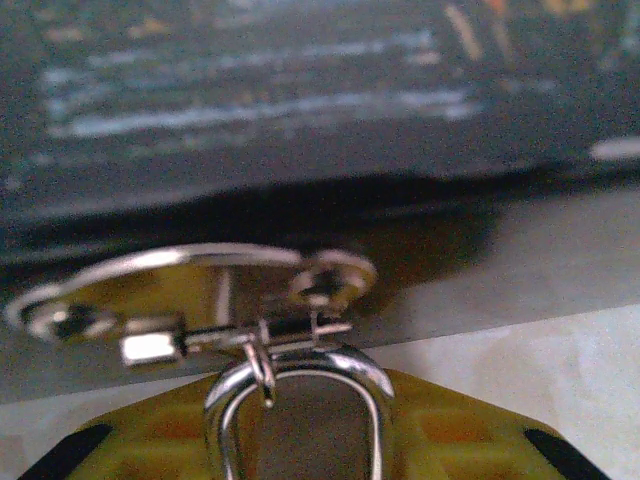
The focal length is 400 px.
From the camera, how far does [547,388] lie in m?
0.097

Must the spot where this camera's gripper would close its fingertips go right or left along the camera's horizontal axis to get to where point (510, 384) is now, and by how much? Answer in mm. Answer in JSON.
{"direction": "right", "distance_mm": 48}

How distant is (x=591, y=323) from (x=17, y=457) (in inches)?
5.73

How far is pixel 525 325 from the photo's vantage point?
0.102m

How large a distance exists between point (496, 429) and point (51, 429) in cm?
9.8

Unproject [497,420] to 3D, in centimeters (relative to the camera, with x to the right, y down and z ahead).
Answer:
(3.1, 3.0, 6.6)

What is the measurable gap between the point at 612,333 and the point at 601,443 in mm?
28

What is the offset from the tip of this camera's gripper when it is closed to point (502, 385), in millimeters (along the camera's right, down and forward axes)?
(46, 1, 3)

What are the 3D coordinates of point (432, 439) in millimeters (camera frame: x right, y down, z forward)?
(21, 34, 68)

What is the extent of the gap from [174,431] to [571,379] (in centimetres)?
9.4

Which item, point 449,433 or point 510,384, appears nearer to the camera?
point 449,433

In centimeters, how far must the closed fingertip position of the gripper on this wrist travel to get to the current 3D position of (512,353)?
5.1

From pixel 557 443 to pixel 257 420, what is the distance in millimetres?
47

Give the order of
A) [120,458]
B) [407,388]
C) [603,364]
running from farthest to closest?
[603,364] > [407,388] > [120,458]

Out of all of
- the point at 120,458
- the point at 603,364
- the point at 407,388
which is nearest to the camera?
the point at 120,458

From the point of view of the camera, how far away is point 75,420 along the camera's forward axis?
9.3 cm

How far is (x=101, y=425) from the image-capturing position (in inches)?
2.51

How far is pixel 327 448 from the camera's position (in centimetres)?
9.2

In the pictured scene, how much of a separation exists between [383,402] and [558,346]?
59mm

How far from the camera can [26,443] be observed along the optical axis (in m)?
0.092

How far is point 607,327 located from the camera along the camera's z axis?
102 millimetres

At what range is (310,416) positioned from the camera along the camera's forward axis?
9.4cm

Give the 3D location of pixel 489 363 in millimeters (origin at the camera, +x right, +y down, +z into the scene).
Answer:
(45, 30, 99)

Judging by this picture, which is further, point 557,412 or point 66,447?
point 557,412

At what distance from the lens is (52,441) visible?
9.2 cm

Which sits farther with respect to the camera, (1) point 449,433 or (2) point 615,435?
(2) point 615,435
